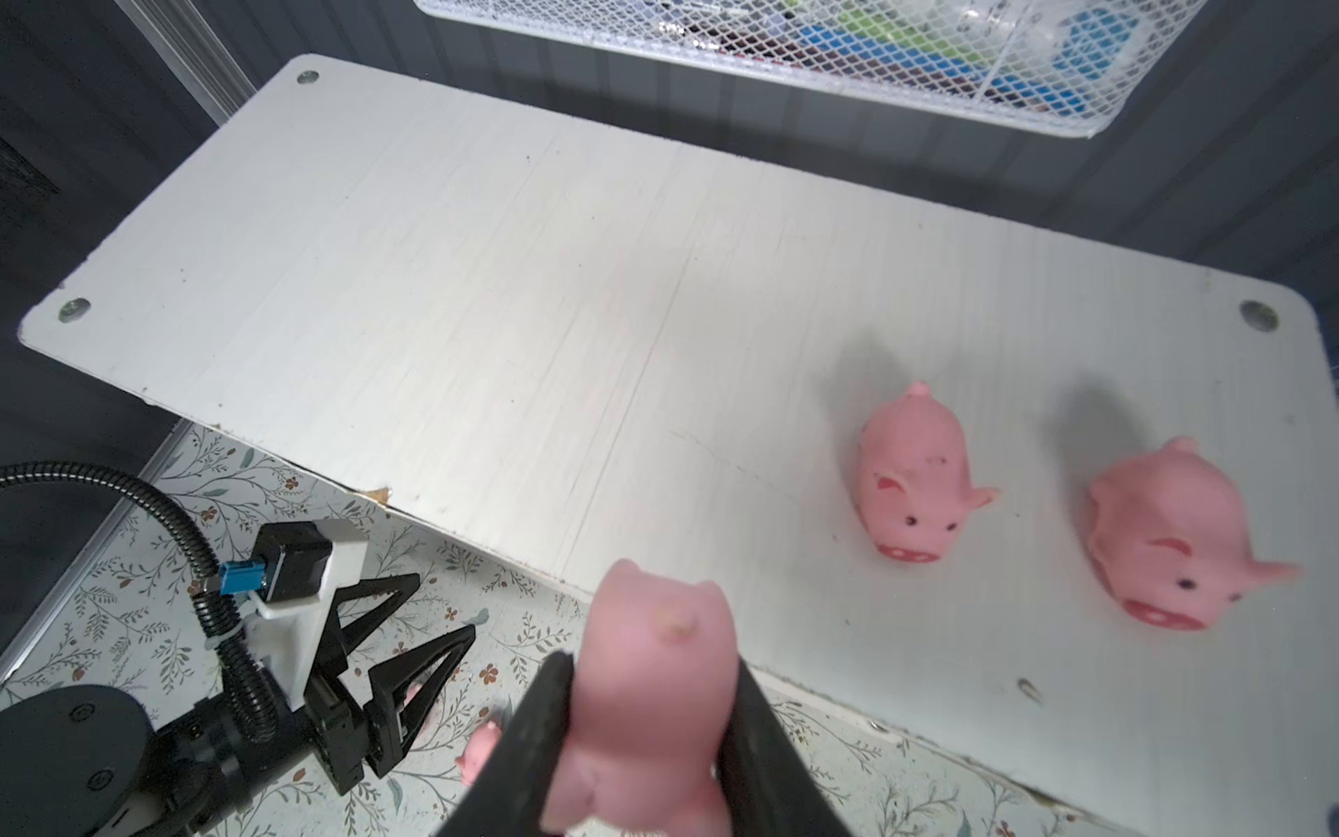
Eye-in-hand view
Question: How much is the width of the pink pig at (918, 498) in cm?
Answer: 3.5 cm

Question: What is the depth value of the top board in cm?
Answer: Approximately 19.0 cm.

